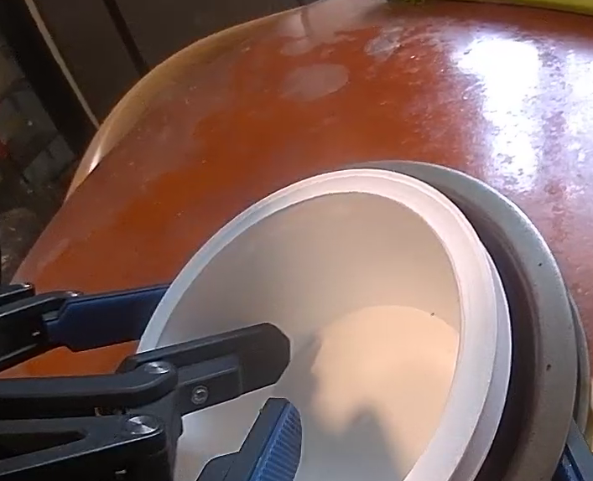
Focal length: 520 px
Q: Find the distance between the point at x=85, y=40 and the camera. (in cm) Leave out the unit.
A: 126.4
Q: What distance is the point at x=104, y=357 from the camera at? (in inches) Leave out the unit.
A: 10.6
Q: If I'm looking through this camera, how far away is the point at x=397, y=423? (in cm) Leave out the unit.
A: 13.2
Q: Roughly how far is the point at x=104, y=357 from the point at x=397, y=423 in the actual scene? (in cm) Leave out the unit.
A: 19.4
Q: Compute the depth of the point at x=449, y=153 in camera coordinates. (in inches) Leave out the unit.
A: 11.3
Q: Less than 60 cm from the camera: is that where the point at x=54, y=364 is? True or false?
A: true
